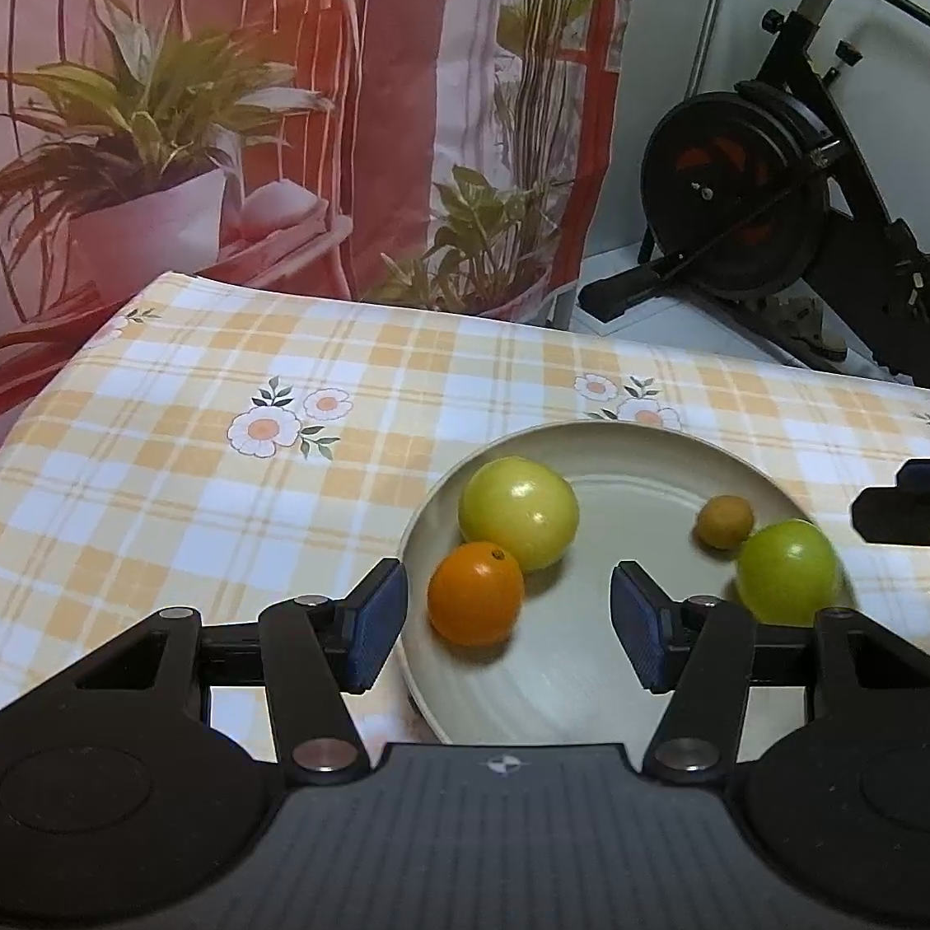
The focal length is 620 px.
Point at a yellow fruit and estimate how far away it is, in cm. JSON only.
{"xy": [722, 525], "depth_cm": 26.5}
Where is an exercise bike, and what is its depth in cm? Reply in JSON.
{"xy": [740, 169], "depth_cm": 116.7}
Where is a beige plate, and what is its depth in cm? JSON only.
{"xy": [562, 682], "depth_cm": 22.2}
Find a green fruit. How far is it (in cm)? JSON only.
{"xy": [787, 581], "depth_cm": 22.5}
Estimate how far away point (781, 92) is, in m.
1.03
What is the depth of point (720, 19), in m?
1.28
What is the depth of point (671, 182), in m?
1.32
